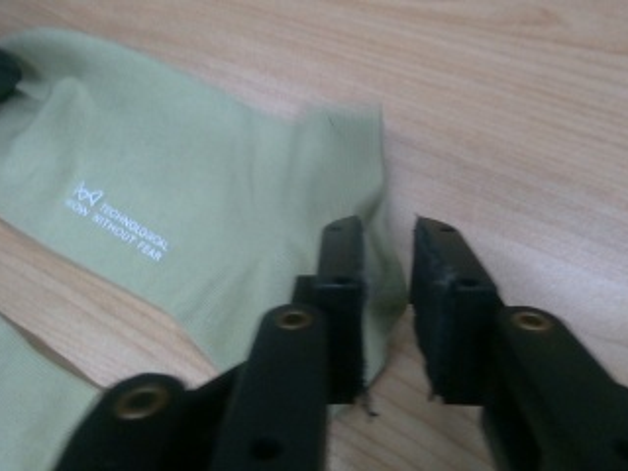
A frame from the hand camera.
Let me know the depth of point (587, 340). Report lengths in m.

I'd say 0.121 meters.

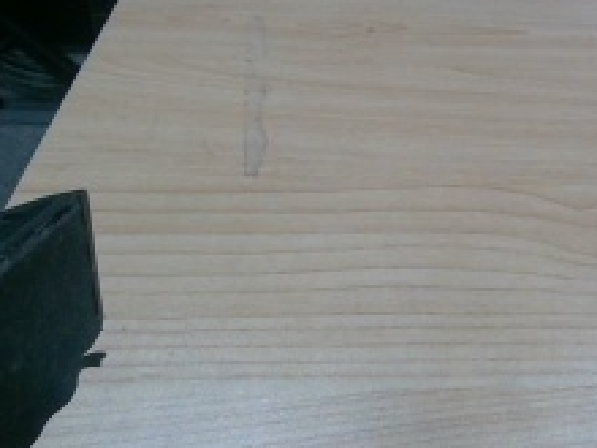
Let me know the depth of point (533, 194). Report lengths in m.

I'd say 0.215 meters.

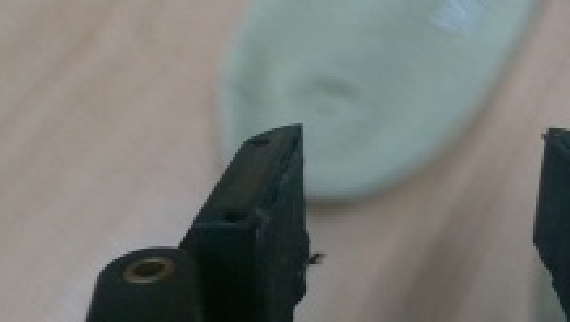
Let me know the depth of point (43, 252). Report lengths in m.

I'd say 0.177 meters.

